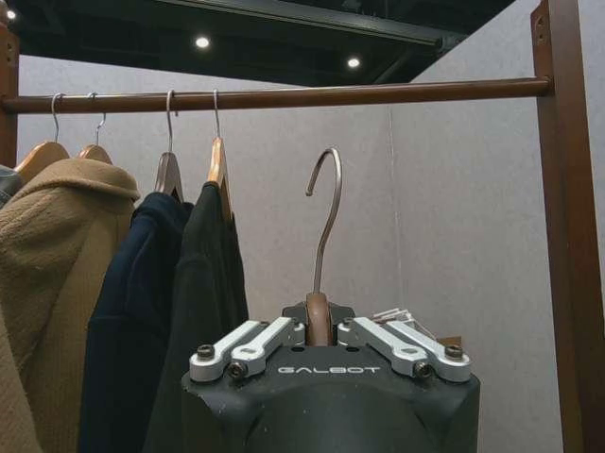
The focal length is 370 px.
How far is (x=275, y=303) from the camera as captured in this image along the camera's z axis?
2.101m

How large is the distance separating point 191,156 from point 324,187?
2.559ft

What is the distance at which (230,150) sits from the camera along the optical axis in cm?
205.3

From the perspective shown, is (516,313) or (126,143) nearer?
(516,313)

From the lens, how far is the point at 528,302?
1206 mm

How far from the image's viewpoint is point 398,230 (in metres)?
2.272

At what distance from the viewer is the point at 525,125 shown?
3.923ft

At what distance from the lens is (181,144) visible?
193.4cm

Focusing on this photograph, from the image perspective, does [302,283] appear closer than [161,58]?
Yes

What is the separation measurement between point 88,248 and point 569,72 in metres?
0.601

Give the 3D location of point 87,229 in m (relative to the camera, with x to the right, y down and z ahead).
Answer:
(-0.237, 0.000, 0.413)

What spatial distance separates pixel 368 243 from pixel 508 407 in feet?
3.851

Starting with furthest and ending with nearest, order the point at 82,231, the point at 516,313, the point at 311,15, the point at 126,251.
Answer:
the point at 311,15
the point at 516,313
the point at 82,231
the point at 126,251

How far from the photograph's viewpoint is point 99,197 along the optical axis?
42.7cm

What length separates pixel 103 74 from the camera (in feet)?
6.308

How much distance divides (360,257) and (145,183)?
1.278 meters

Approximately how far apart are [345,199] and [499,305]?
110.6cm

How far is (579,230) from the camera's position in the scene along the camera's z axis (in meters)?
0.445

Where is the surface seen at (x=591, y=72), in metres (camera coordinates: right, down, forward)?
(0.832, -0.449, 1.050)

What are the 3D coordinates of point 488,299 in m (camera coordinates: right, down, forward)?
(0.698, 0.260, 1.361)

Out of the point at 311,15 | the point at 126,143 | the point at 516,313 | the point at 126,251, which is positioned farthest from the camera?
the point at 311,15

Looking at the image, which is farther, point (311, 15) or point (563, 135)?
point (311, 15)

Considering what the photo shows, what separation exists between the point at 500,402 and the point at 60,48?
19.723ft
